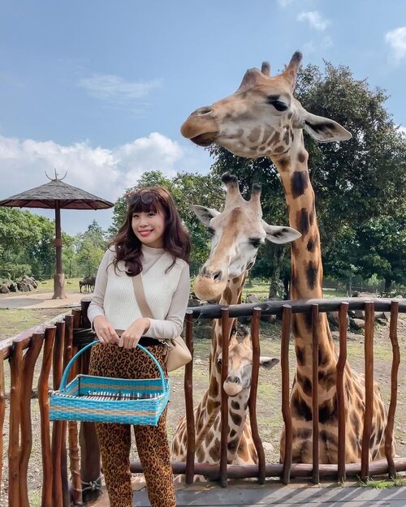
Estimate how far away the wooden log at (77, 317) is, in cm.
252.5
